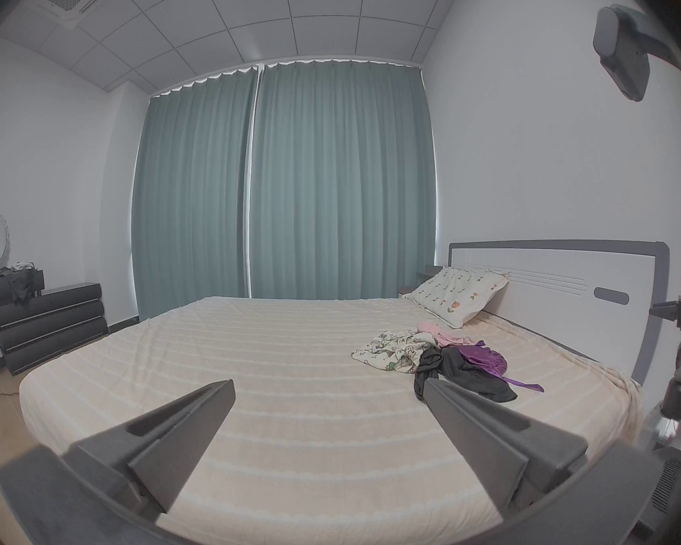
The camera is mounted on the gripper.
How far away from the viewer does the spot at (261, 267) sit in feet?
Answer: 6.1 feet
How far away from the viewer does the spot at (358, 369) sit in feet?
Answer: 2.0 feet
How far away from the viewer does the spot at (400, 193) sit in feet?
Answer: 6.1 feet
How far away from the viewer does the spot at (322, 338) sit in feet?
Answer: 2.8 feet
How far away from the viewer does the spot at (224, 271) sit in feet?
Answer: 6.1 feet
